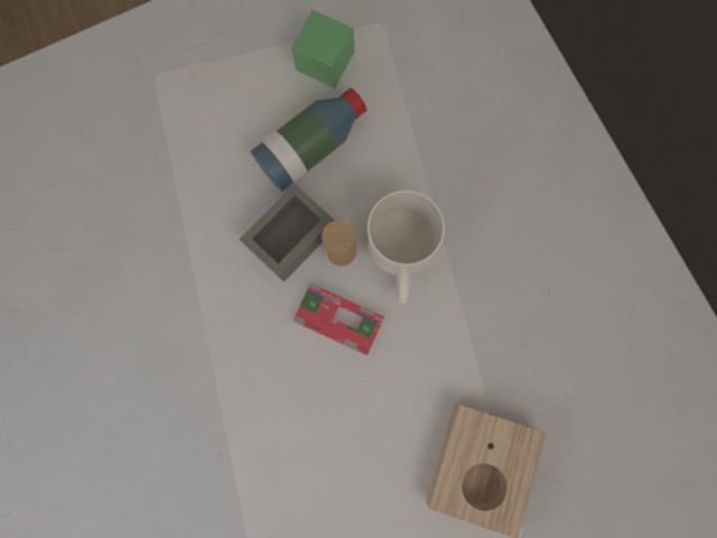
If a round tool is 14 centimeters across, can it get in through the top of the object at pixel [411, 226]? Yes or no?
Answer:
No.
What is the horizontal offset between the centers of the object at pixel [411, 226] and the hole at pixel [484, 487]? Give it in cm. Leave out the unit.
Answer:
25
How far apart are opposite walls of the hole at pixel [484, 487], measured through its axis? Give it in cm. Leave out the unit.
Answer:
4
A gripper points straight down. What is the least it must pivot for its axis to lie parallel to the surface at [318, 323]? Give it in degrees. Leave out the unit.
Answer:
90
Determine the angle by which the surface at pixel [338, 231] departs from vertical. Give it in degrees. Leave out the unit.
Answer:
90
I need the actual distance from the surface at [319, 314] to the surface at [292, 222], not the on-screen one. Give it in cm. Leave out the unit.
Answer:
10
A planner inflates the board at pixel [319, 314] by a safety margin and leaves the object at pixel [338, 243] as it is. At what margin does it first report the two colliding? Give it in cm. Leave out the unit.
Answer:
3
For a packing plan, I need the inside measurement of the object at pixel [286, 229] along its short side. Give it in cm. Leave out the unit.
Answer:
4
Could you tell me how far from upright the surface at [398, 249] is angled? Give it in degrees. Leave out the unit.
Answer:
90
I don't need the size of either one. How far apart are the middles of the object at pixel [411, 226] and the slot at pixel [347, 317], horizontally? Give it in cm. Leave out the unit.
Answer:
10
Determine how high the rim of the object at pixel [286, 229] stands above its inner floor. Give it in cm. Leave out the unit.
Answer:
3
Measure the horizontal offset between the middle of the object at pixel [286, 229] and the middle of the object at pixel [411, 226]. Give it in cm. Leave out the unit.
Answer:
12
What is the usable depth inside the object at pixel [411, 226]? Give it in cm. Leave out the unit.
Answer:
7
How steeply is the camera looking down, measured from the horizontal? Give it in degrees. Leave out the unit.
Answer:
81
